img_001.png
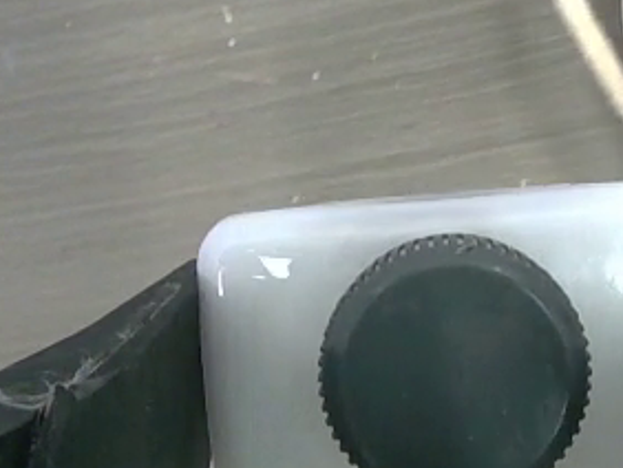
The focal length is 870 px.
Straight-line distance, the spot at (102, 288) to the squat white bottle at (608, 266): 45.7 cm.
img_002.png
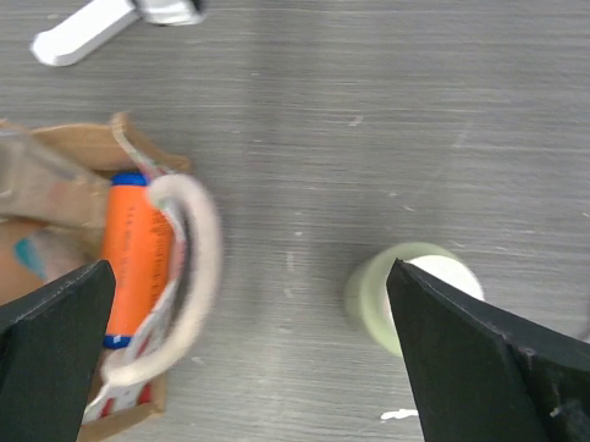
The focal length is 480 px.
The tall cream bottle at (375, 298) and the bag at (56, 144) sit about 22.3 cm from each other.
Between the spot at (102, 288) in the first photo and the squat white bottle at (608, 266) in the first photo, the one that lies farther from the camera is the spot at (102, 288) in the first photo.
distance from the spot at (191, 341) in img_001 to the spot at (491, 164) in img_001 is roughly 38.0 cm
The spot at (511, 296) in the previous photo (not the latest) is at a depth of 11.2 cm.
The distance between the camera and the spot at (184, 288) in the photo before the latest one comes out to 13.6 cm.
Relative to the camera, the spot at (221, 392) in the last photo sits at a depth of 39.5 cm.
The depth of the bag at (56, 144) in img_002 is 30.0 cm.
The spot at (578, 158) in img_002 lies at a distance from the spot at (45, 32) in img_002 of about 48.2 cm.
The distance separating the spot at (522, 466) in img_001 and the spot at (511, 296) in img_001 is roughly 2.3 cm.
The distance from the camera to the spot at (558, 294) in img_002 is 40.2 cm.
